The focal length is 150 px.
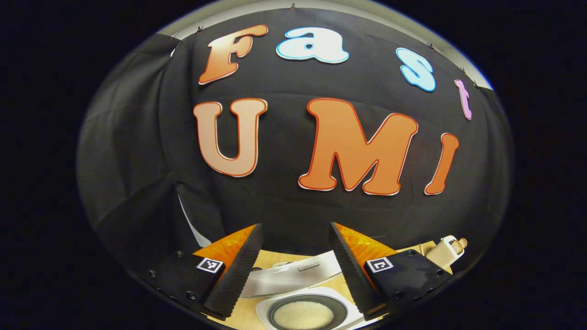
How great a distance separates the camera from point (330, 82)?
1.163 feet

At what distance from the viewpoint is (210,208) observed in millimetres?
694

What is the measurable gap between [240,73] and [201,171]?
51.2cm

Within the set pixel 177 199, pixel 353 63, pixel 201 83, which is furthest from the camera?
pixel 177 199

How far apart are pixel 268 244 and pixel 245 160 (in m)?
0.481

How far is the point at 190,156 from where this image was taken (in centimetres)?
57.4

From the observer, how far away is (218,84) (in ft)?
1.323

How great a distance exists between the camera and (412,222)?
46.9 cm

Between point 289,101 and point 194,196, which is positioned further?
point 194,196

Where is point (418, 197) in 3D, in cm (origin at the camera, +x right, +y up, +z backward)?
(51.1, -14.4, -43.0)

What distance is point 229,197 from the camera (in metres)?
0.583

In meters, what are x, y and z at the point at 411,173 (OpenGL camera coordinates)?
(0.423, -0.028, -0.404)

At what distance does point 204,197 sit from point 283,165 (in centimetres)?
52.5

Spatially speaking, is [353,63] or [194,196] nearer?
[353,63]

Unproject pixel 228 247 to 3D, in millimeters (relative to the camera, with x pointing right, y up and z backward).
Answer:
(-52, -73, -90)

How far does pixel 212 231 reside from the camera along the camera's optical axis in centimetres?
72.9

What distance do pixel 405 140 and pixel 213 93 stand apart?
695mm

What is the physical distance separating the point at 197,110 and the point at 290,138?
16.20 inches

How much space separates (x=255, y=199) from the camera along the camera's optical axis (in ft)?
1.788

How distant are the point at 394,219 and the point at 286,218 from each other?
18.02 inches

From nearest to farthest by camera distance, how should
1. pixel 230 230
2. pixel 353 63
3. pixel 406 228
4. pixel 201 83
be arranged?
pixel 353 63 → pixel 201 83 → pixel 406 228 → pixel 230 230

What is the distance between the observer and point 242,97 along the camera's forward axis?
40.8 centimetres
